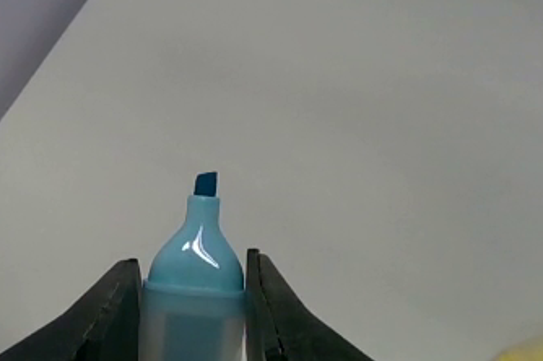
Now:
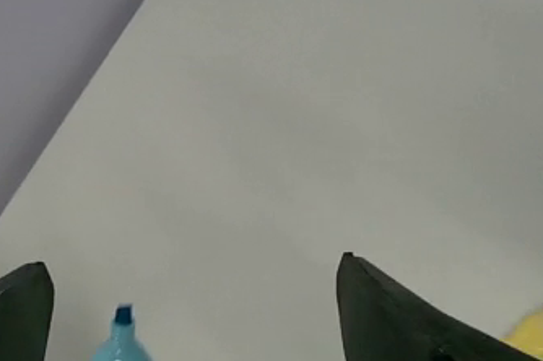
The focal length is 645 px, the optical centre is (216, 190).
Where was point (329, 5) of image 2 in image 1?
[263, 55]
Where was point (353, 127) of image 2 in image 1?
[300, 175]
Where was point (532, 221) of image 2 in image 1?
[494, 260]
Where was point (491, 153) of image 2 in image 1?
[445, 195]
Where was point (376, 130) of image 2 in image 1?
[325, 177]
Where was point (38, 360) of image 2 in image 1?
on the gripper
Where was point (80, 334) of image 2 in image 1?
out of view
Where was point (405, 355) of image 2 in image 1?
on the gripper
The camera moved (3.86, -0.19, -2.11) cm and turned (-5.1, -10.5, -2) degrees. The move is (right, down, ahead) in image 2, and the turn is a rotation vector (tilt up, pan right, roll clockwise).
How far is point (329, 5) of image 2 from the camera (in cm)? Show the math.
Same point in image 1: (263, 55)
Lens distortion: small
Without the rotation = (263, 55) rotated by (5.1, 10.5, 2) degrees = (394, -8)
Disparity in x = 394 − 329 = 65 px
Pixels from centre = 394 − 216 = 178 px
Depth = (focal length × move right − pixels from centre × move ahead) ÷ disparity = (645 × 3.86 − 178 × (-2.11)) ÷ 65 = (2489.7 − (-375.58)) ÷ 65 = 2865.28 ÷ 65 = 44.1 cm
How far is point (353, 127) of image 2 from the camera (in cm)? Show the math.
Same point in image 1: (300, 175)
Lens distortion: small
Without the rotation = (300, 175) rotated by (5.1, 10.5, 2) degrees = (427, 120)
Disparity in x = 427 − 353 = 74 px
Pixels from centre = 427 − 216 = 211 px
Depth = (focal length × move right − pixels from centre × move ahead) ÷ disparity = (645 × 3.86 − 211 × (-2.11)) ÷ 74 = (2489.7 − (-445.21)) ÷ 74 = 2934.91 ÷ 74 = 39.7 cm
